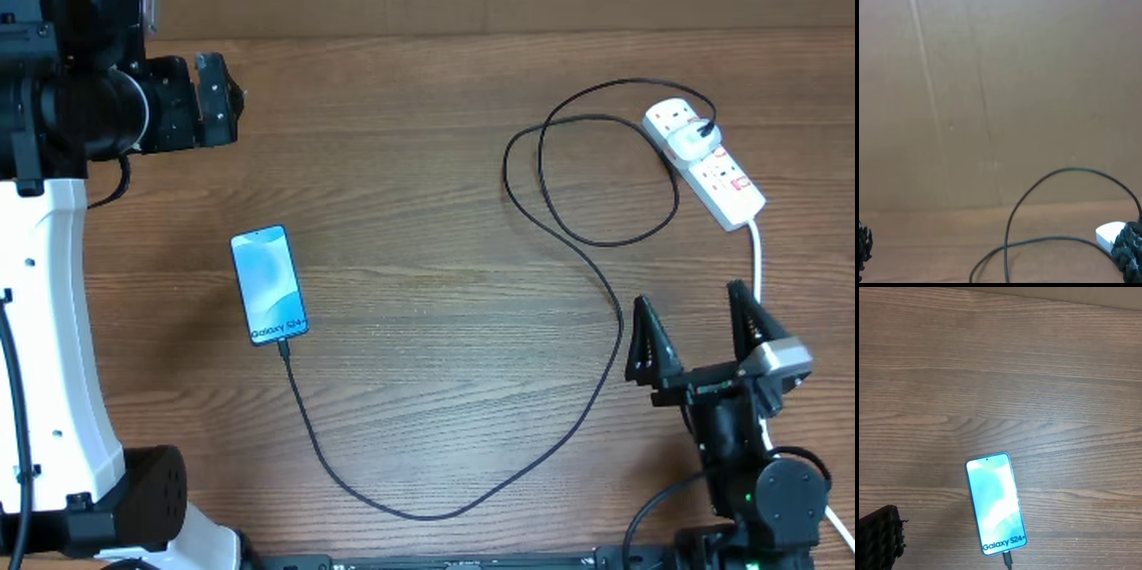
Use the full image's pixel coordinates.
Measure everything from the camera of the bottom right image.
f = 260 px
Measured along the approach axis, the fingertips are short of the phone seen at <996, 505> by 25.6 centimetres.
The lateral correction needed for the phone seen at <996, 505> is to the left.
